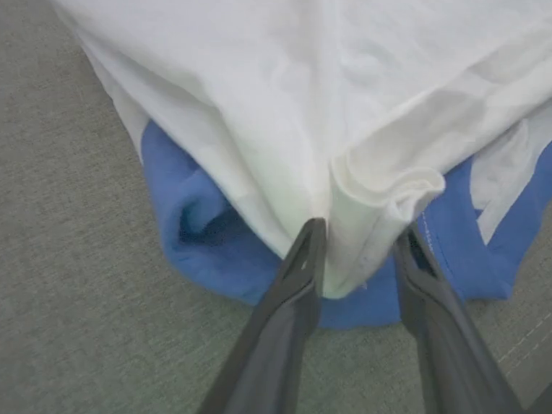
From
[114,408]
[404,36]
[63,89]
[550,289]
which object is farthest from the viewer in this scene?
[63,89]

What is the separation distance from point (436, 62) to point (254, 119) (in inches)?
3.74

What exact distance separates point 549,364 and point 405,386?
0.228 feet

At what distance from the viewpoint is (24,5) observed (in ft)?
0.726

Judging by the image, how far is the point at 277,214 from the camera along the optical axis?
0.391 feet

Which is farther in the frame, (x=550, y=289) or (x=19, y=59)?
(x=19, y=59)

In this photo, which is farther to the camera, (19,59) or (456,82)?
(19,59)

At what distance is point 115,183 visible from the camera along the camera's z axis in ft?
0.510

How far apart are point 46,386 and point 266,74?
0.131 metres

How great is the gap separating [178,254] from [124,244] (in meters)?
0.030

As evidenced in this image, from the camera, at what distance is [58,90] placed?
183mm

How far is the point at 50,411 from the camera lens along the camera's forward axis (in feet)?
0.387

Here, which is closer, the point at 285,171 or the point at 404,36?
the point at 285,171

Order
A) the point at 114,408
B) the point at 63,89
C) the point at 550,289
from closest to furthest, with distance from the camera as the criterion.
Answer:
1. the point at 114,408
2. the point at 550,289
3. the point at 63,89

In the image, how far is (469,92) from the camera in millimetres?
146

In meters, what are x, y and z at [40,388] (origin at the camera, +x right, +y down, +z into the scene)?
(-0.071, 0.056, 0.121)

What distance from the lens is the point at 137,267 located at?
13.7cm

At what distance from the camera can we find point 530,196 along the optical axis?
144 millimetres

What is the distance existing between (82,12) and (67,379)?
0.469 ft

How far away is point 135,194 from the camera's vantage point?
0.499ft

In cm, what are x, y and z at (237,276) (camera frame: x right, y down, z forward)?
(-1.2, 2.3, 12.4)

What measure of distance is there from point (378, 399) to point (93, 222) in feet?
0.416

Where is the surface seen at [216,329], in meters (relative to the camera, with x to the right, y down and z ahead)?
(-0.019, 0.041, 0.125)
